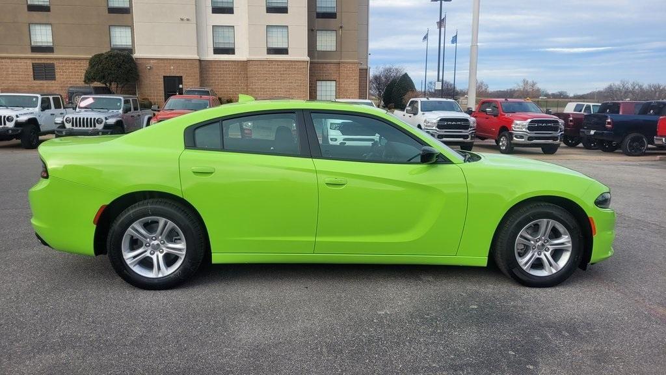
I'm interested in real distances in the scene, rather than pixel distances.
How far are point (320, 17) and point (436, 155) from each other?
1458 inches

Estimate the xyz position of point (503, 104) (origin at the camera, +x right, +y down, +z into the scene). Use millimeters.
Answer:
(6416, -3116, 19031)

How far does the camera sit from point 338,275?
4754mm

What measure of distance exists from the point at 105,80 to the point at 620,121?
101 ft

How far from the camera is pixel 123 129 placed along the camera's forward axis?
52.5 feet

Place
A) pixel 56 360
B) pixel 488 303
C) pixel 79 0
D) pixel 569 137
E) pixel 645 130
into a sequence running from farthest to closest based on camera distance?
pixel 79 0 > pixel 569 137 > pixel 645 130 > pixel 488 303 > pixel 56 360

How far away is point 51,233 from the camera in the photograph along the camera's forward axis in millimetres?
4281

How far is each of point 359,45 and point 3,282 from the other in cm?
4210

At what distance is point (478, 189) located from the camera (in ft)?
14.2

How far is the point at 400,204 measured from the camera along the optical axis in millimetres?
4270

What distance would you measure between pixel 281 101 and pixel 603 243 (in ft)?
10.3

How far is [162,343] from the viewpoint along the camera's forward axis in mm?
3416

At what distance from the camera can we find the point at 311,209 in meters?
4.24

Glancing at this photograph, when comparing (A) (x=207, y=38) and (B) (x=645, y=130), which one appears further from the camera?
(A) (x=207, y=38)

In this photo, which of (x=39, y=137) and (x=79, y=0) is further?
(x=79, y=0)

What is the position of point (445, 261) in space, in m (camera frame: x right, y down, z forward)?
(0.99, 0.65, 4.44)

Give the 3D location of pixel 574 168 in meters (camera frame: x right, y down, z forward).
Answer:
(6.48, -0.50, 13.58)

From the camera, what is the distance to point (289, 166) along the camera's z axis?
4227 millimetres

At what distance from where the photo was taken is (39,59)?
35.8 metres

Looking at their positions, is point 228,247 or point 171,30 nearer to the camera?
point 228,247

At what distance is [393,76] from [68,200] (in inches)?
2472

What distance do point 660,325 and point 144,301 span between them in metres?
4.00

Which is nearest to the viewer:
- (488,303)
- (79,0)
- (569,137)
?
(488,303)
